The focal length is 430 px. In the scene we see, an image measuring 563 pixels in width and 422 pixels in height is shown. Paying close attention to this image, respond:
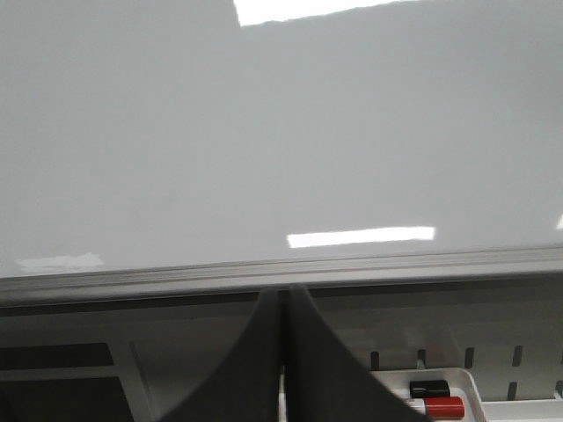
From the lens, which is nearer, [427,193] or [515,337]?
[427,193]

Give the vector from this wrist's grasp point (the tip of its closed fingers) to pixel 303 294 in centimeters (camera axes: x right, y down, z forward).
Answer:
(0.4, -0.9, -0.9)

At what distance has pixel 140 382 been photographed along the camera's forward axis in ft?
1.277

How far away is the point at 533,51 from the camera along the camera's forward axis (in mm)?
298

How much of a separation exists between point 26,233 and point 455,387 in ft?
1.208

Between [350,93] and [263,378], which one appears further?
[350,93]

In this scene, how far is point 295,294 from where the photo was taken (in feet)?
0.353

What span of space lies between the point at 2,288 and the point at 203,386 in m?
0.316

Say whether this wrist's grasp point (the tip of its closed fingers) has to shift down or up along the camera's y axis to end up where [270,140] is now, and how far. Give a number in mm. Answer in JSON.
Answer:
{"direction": "up", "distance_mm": 77}

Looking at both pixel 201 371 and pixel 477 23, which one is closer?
pixel 477 23

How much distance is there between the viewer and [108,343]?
37.1 cm

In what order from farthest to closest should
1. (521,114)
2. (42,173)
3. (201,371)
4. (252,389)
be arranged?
(201,371) > (42,173) > (521,114) > (252,389)

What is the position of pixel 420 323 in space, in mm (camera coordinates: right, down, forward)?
(111, 100, 353)

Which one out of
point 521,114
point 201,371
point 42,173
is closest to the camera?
point 521,114

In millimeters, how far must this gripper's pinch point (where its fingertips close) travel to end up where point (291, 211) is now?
190

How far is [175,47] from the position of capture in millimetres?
329

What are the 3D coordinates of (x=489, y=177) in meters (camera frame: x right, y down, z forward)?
(0.138, -0.017, 0.294)

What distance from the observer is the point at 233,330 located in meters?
0.366

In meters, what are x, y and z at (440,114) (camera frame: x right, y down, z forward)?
(0.108, -0.061, 0.301)

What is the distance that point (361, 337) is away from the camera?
1.188 feet

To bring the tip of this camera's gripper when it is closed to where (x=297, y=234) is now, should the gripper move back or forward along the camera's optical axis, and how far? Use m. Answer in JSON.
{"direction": "forward", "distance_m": 0.186}

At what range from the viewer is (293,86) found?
0.315 metres

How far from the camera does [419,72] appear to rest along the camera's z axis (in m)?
0.306

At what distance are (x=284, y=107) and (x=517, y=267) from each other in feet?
0.625

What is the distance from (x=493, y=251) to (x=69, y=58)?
343mm

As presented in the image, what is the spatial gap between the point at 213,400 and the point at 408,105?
0.904ft

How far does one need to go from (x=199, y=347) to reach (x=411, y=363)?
0.606ft
